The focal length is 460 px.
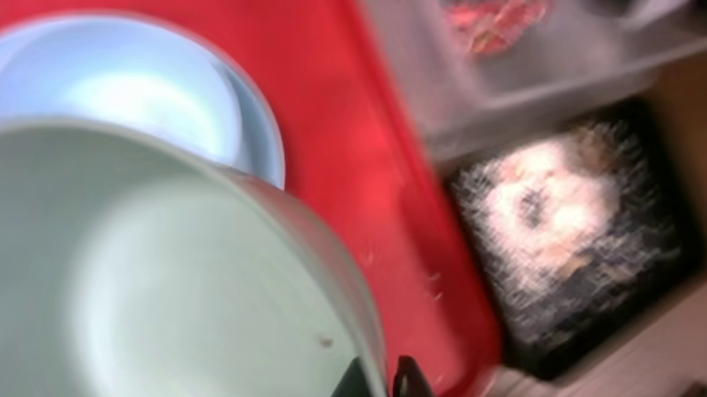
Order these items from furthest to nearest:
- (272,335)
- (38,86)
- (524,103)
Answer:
(524,103) → (38,86) → (272,335)

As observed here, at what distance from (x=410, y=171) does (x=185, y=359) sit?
0.258 meters

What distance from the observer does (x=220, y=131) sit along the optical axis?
0.296m

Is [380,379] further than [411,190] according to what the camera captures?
No

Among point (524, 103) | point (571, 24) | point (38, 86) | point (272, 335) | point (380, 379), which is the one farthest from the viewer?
point (571, 24)

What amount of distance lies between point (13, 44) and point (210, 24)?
11.6 cm

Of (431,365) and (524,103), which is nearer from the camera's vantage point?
(431,365)

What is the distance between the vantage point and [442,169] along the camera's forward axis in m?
0.374

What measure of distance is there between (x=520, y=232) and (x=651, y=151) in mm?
206

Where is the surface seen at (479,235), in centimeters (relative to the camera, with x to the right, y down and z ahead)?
(10.5, 3.1, 37.1)

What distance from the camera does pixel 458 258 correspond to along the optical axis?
0.358 metres

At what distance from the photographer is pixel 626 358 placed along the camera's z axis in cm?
40.1

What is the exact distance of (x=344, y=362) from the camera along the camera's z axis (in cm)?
12.4

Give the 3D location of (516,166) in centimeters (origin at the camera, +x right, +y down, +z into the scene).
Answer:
(14.6, -2.8, 40.0)

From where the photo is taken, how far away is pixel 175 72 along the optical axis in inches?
11.78

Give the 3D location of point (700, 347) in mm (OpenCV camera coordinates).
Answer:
(363, 155, 441)

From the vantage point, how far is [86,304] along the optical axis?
0.135 m

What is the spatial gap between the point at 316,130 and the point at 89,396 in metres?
0.241

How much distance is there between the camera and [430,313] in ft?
1.122

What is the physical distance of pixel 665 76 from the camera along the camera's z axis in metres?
0.516

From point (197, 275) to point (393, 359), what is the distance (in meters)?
0.227

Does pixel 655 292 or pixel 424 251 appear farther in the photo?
pixel 655 292

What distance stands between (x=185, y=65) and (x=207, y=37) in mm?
45
